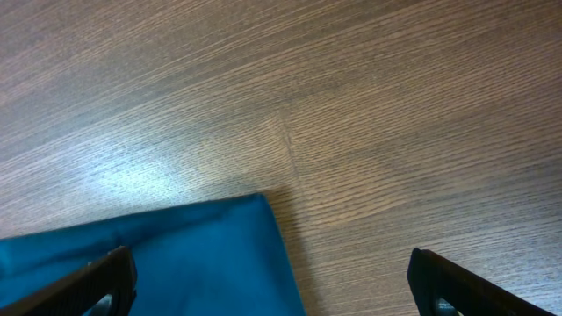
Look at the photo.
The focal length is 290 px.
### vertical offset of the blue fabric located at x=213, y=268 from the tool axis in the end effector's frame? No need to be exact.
Shift 4in down.

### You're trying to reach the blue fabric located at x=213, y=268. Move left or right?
For the blue fabric located at x=213, y=268, it's left.

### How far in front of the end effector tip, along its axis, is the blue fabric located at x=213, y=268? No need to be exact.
That'd be 4in.

